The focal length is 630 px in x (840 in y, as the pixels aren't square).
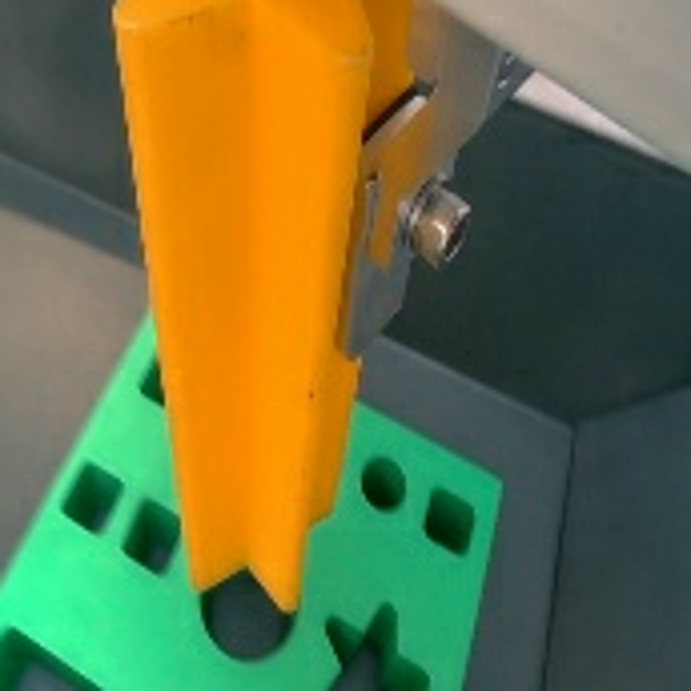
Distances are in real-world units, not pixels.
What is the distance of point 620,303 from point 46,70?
0.412 meters

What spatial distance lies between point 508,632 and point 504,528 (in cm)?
5.2

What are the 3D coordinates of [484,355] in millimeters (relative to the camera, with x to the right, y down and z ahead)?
(96, 6, 455)

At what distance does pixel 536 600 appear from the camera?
40.1cm

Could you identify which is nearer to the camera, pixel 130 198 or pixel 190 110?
pixel 190 110

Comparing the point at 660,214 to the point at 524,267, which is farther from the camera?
the point at 524,267

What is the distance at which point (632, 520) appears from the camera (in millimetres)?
394

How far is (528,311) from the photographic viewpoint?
42.8 centimetres

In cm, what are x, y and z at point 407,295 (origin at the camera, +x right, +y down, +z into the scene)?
(4.2, -2.6, 44.9)

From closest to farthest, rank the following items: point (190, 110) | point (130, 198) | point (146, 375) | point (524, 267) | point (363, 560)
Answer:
point (190, 110)
point (363, 560)
point (146, 375)
point (524, 267)
point (130, 198)

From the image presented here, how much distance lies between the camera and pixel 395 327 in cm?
46.5

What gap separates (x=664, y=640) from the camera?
34.6 cm

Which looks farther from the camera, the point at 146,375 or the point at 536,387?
the point at 536,387

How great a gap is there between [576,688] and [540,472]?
11.5 cm

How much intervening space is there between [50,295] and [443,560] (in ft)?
1.016

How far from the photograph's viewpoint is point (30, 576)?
30.5cm

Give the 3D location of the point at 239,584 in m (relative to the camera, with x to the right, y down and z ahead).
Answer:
(-0.063, 0.107, 0.365)

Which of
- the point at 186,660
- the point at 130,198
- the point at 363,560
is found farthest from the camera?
the point at 130,198

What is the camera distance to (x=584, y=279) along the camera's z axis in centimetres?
40.6

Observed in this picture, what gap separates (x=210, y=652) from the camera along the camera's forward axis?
0.305 m

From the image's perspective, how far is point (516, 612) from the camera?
39.5 centimetres

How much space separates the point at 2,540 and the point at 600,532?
368 mm
